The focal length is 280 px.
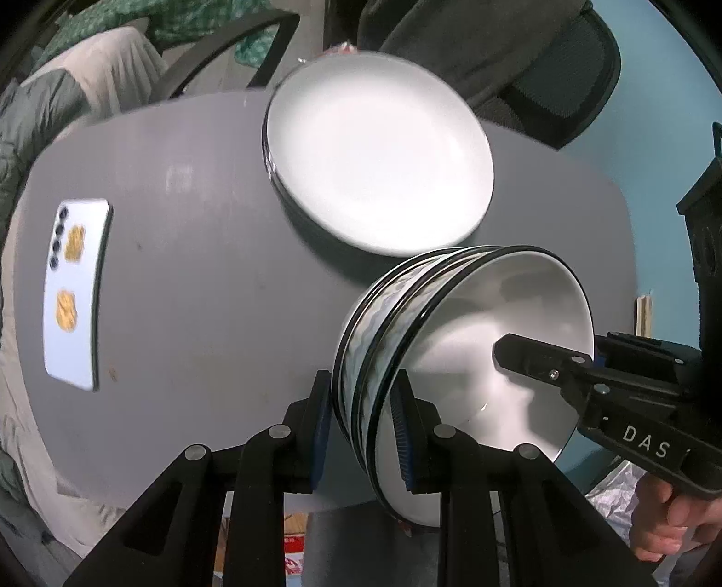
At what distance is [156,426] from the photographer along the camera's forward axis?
0.501 ft

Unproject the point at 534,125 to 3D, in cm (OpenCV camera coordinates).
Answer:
(28.0, -27.8, 33.9)

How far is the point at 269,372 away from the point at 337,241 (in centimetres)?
10.1

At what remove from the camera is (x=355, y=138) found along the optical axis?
182 mm

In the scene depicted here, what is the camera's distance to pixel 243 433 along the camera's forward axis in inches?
6.77

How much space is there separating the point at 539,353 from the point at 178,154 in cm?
26.3

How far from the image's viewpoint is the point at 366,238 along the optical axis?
158 mm

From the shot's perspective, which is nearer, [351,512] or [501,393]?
[501,393]

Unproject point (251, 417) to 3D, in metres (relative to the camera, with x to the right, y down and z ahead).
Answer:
(-0.077, 0.086, 0.174)

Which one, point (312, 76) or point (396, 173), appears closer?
point (312, 76)

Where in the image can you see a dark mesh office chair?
[573,76]

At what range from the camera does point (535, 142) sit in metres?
0.26

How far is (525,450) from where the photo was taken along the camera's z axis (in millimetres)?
62

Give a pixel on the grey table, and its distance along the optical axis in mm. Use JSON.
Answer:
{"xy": [187, 290], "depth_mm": 165}

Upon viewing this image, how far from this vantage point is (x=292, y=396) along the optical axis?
0.18m

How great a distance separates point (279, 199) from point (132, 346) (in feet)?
0.49

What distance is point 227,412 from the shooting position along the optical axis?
170 mm

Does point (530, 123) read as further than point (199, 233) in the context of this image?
Yes

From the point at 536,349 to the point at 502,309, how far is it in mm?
28

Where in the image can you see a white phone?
(74, 290)
